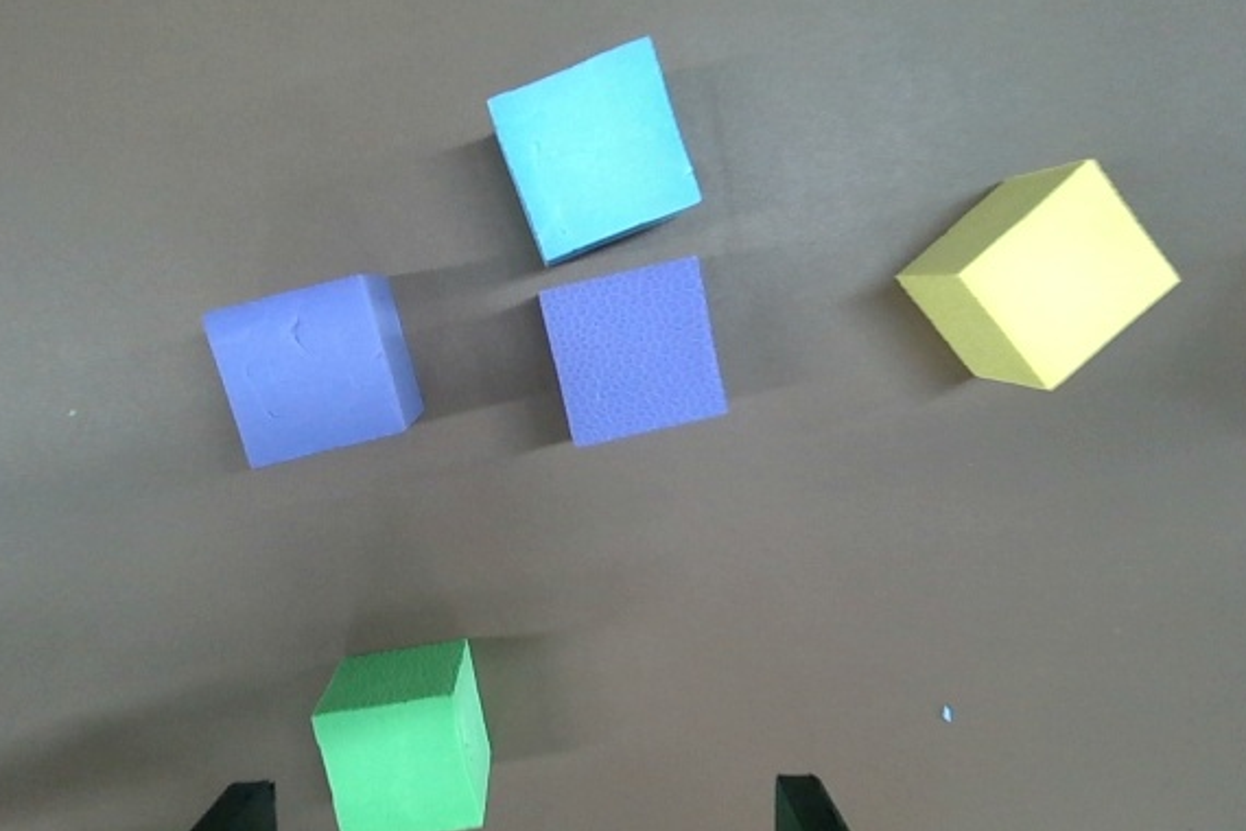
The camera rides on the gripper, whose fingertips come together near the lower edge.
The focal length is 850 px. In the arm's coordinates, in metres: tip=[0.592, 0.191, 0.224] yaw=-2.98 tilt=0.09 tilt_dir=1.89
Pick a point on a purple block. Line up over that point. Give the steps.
Purple block: at (628, 333)
Where the gripper would land: (546, 514)
Offset right in the image ≈ 0.033 m
Offset up in the image ≈ 0.083 m
Image right, in the arm's axes = (cos(yaw), sin(yaw)) = (cos(-2.98), sin(-2.98)) = (-0.987, -0.161)
Image up, in the arm's axes = (-sin(yaw), cos(yaw)) = (0.161, -0.987)
Move = offset right * image right + offset up * image up = 0.033 * (-0.987, -0.161) + 0.083 * (0.161, -0.987) = (-0.019, -0.087) m
Target = tip + move = (0.592, 0.191) + (-0.019, -0.087) = (0.573, 0.104) m
Distance to move = sqrt((-0.019)^2 + (-0.087)^2) = 0.089 m
Lined up already (within 0.02 m)? 0.089 >= 0.02, so no
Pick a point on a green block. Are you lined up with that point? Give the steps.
Green block: at (398, 720)
Where the gripper would land: (546, 514)
Offset right in the image ≈ -0.060 m
Offset up in the image ≈ -0.071 m
Image right, in the arm's axes = (cos(yaw), sin(yaw)) = (cos(-2.98), sin(-2.98)) = (-0.987, -0.161)
Image up, in the arm's axes = (-sin(yaw), cos(yaw)) = (0.161, -0.987)
Move = offset right * image right + offset up * image up = -0.060 * (-0.987, -0.161) + (-0.071) * (0.161, -0.987) = (0.048, 0.080) m
Target = tip + move = (0.592, 0.191) + (0.048, 0.080) = (0.640, 0.271) m
Distance to move = sqrt(0.048^2 + 0.080^2) = 0.093 m
Lined up (within 0.02 m)? 0.093 >= 0.02, so no
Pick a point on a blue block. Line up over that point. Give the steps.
Blue block: at (589, 132)
Where the gripper would land: (546, 514)
Offset right in the image ≈ 0.019 m
Offset up in the image ≈ 0.153 m
Image right, in the arm's axes = (cos(yaw), sin(yaw)) = (cos(-2.98), sin(-2.98)) = (-0.987, -0.161)
Image up, in the arm's axes = (-sin(yaw), cos(yaw)) = (0.161, -0.987)
Move = offset right * image right + offset up * image up = 0.019 * (-0.987, -0.161) + 0.153 * (0.161, -0.987) = (0.006, -0.154) m
Target = tip + move = (0.592, 0.191) + (0.006, -0.154) = (0.598, 0.037) m
Distance to move = sqrt(0.006^2 + (-0.154)^2) = 0.154 m
Lined up already (within 0.02 m)? 0.154 >= 0.02, so no
